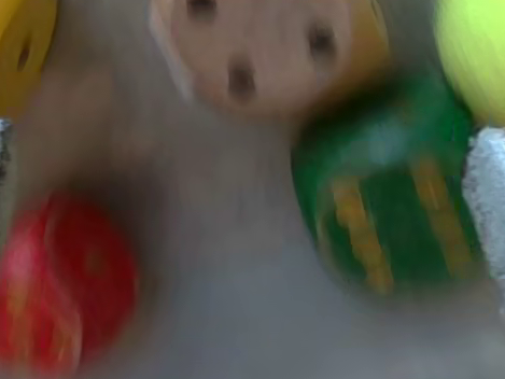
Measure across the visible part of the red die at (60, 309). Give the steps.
True size ~ 6.4 cm
Endpoints: (42, 378), (89, 203)
Size in pixels = sqrt((89 - 42)**2 + (378 - 203)**2) = 181 px
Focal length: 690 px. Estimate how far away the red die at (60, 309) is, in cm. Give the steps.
Depth = focal length * true size / size in pixels = 690 * 6.4 / 181 = 24.4 cm
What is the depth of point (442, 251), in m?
0.19
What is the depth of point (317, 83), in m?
0.18
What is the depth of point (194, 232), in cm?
27.7
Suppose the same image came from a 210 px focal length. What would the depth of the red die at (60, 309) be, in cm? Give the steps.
Depth = focal length * true size / size in pixels = 210 * 6.4 / 181 = 7.4 cm
